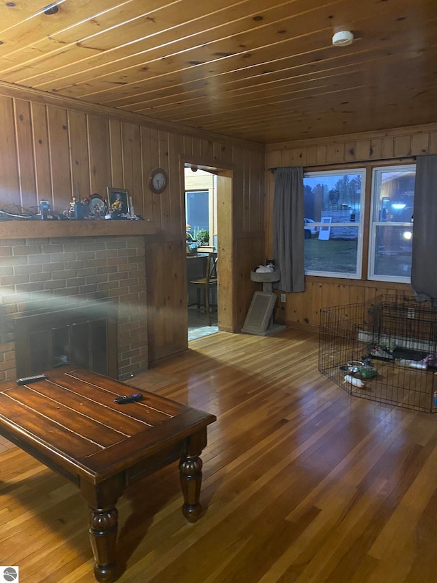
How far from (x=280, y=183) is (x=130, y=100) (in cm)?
255

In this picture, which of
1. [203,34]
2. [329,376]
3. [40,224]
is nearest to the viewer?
[203,34]

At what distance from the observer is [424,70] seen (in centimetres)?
282

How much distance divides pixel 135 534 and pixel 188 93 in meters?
2.89

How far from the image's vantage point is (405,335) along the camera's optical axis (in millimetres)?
4793

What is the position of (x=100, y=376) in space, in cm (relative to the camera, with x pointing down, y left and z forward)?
(50, 69, 261)

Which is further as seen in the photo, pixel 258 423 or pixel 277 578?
pixel 258 423

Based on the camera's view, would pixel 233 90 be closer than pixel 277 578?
No

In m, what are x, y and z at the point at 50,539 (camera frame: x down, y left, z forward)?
(1.10, 0.75, 1.97)

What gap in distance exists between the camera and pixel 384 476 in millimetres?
2449

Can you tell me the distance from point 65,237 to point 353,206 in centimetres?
339

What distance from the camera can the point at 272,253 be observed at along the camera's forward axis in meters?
5.92

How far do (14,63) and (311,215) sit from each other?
12.5 feet

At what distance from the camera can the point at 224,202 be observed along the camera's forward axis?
17.5 ft

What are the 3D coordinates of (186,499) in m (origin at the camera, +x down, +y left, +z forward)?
(0.98, 0.15, 2.09)

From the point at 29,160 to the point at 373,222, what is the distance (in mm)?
3666

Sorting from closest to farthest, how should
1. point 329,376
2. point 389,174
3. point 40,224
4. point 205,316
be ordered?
point 40,224, point 329,376, point 389,174, point 205,316

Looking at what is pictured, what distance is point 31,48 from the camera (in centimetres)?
243

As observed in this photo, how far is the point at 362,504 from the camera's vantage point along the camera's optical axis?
2213 mm

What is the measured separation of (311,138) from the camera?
5.24m

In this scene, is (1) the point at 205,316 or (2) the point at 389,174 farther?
(1) the point at 205,316

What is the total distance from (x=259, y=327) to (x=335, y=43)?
3671mm

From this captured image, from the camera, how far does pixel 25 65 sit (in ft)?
8.87
